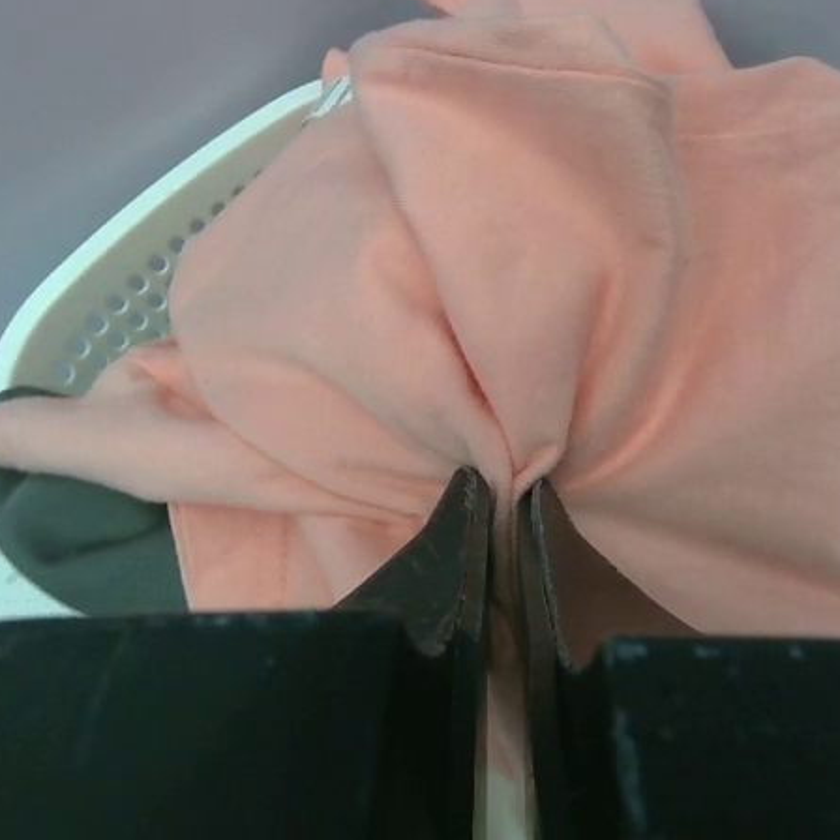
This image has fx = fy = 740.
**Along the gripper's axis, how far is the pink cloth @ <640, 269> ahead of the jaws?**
2.5 cm

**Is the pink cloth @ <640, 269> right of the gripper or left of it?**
right

